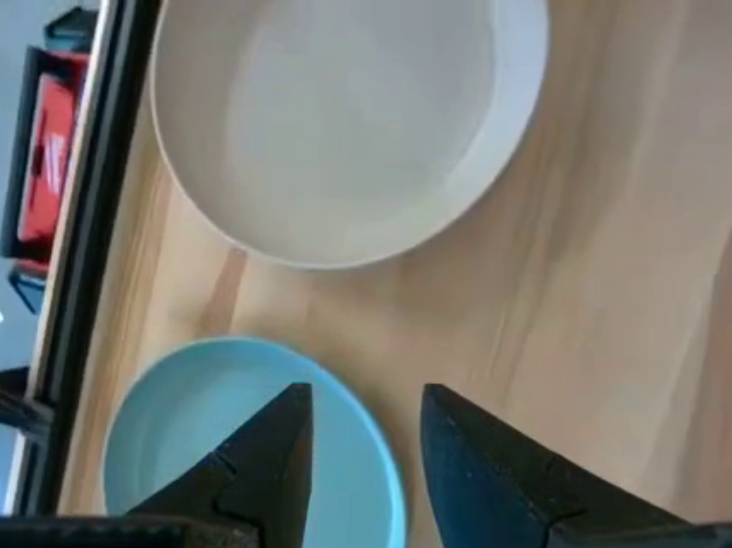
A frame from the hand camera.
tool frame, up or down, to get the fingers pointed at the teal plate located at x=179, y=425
down
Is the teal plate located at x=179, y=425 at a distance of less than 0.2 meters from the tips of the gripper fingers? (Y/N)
N
